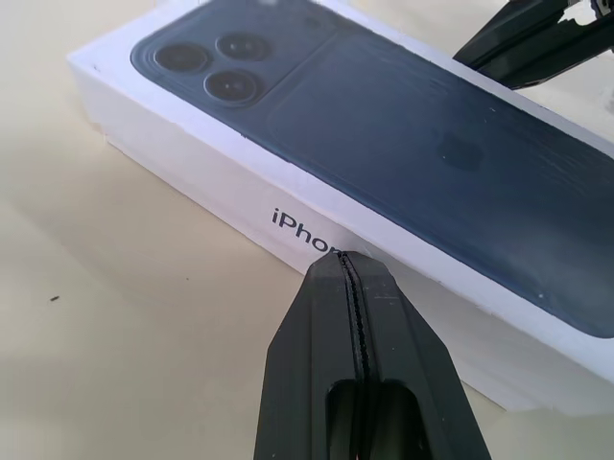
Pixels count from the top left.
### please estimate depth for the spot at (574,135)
roughly 0.127 m

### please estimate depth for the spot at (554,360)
roughly 0.086 m

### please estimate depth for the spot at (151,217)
roughly 0.126 m

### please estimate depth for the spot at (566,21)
roughly 0.129 m

